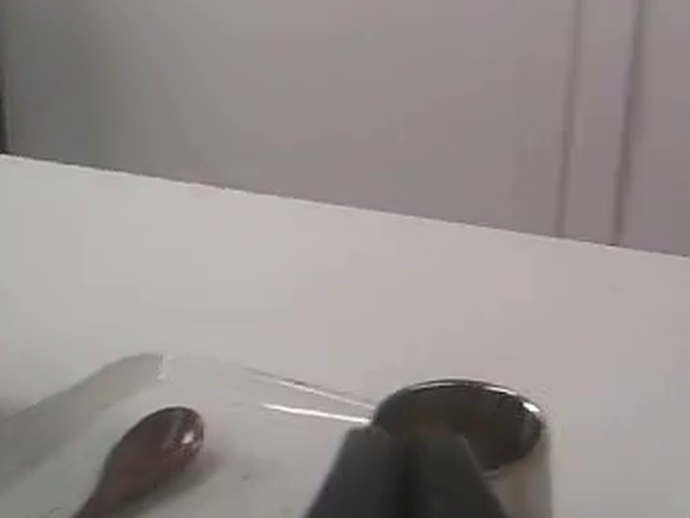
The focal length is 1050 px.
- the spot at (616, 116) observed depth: 38 inches.
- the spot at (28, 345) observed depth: 24 inches.
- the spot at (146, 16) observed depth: 46 inches.
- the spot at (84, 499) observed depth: 19 inches.
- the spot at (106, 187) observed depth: 34 inches.
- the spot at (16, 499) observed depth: 19 inches.
